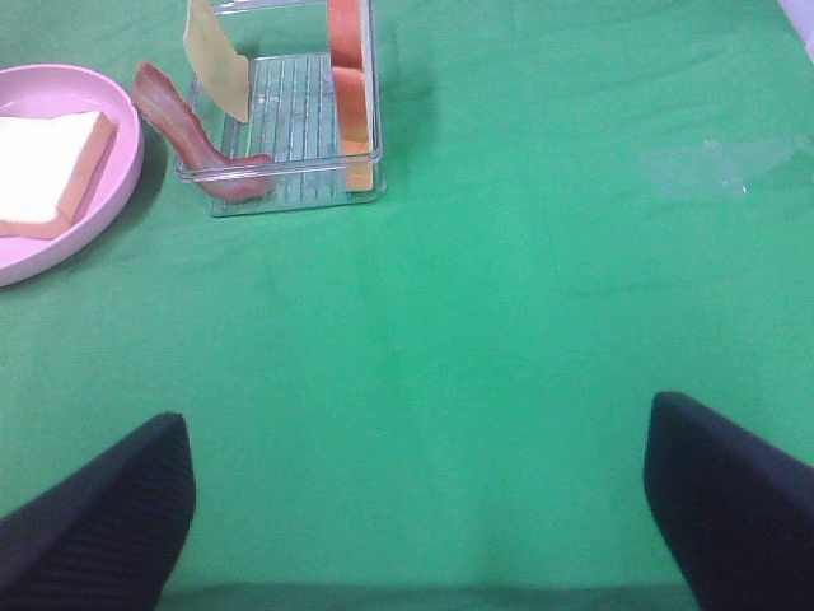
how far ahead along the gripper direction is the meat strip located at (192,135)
32.4 cm.
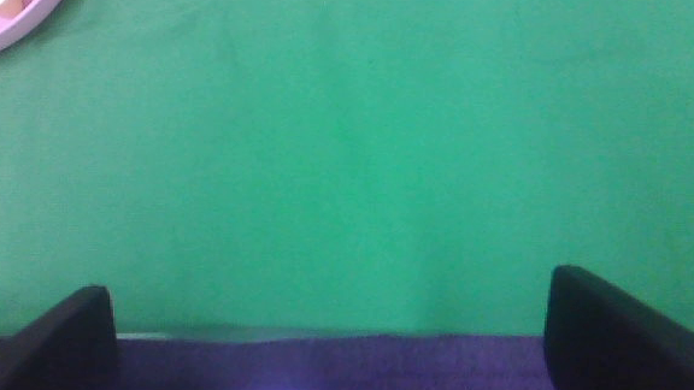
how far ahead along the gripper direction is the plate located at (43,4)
31.0 cm.
